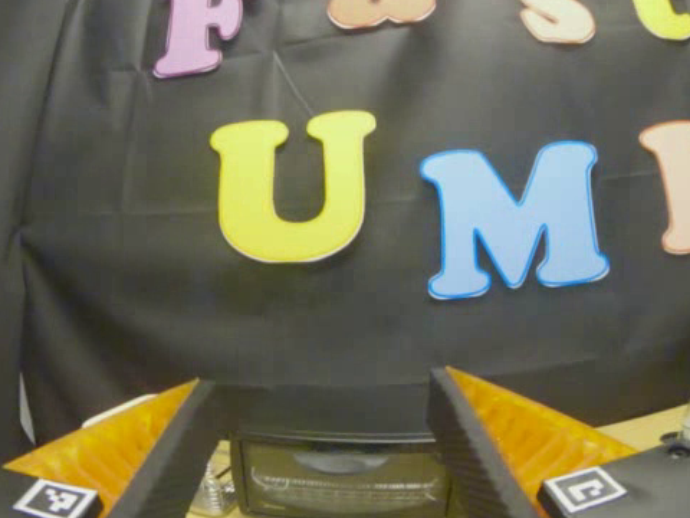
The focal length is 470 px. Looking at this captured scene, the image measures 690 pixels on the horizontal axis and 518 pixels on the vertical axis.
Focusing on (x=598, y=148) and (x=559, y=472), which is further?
(x=598, y=148)

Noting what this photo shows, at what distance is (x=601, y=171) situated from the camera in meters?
0.858

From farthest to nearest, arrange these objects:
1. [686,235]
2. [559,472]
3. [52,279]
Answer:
[52,279] → [686,235] → [559,472]

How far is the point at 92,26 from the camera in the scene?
102.1 cm

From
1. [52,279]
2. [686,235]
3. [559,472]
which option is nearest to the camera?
[559,472]

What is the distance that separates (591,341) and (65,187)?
1221mm

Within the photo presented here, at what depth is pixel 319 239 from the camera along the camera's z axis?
35.07 inches

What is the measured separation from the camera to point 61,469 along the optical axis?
0.087 meters

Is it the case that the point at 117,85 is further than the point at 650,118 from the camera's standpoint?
Yes

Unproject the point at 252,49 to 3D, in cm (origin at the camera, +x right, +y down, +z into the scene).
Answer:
(-21.8, -55.9, 96.8)

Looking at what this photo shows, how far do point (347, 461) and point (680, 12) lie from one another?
1431mm

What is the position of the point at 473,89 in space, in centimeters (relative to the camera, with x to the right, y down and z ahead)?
(28.6, -40.1, 90.1)

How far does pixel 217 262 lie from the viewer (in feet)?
3.010

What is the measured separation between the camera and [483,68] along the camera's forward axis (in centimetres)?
90.2

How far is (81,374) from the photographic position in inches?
36.80

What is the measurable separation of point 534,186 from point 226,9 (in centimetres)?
89.4

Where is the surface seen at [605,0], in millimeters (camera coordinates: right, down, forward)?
(714, -713, 880)

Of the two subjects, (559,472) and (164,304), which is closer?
(559,472)

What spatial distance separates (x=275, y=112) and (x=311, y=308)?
1.567ft

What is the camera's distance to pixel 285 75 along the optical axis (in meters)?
0.947

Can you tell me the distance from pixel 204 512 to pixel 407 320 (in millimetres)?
542

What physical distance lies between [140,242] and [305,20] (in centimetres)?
71.0

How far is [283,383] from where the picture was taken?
35.42 inches
